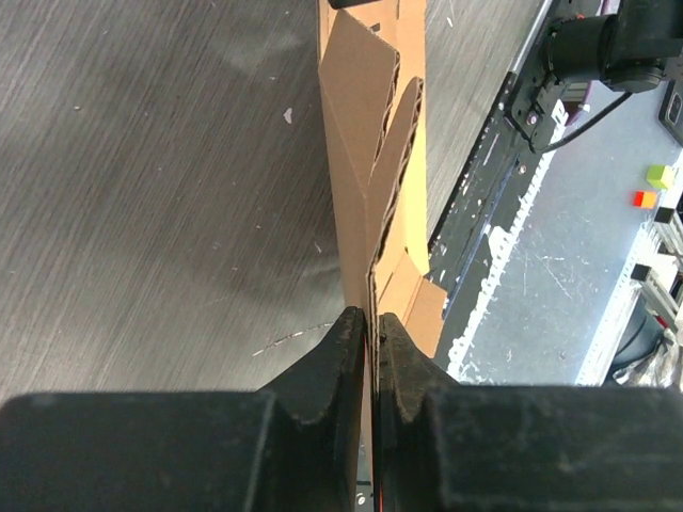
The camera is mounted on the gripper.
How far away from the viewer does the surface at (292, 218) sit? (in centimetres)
approximately 35.9 cm
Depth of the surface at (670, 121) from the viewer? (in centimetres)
approximately 70.5 cm
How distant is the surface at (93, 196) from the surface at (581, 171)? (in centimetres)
approximately 57.0 cm
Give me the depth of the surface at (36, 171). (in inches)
approximately 10.2 in
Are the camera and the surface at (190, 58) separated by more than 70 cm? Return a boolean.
false
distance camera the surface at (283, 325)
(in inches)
approximately 14.8 in
